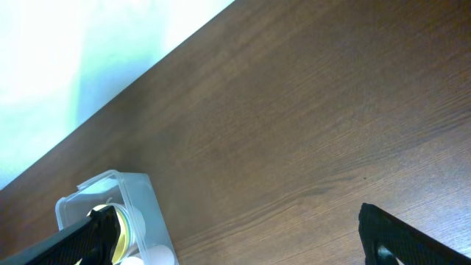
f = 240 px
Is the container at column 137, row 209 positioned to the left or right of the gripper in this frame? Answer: left
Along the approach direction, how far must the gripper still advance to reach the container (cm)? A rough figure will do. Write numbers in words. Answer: twenty-seven centimetres
